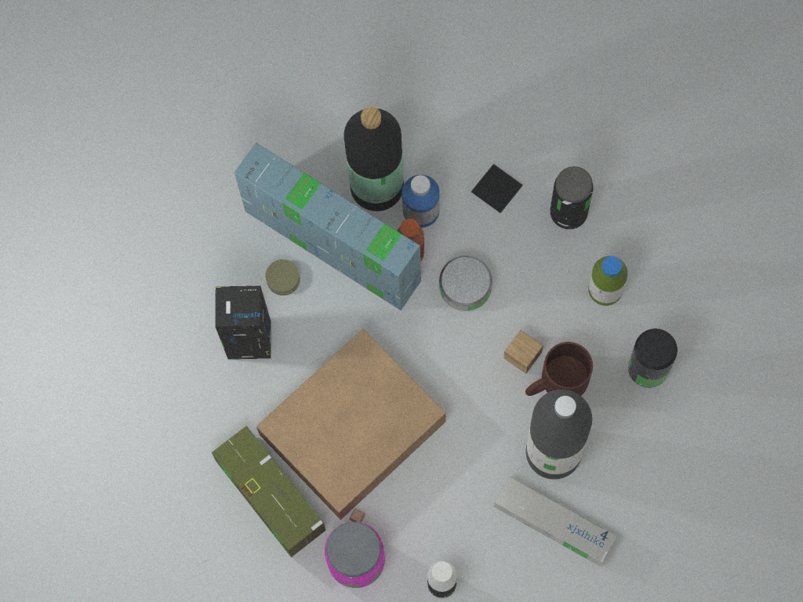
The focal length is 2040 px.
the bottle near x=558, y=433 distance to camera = 2.96m
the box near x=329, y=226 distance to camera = 3.13m
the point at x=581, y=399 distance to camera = 2.99m
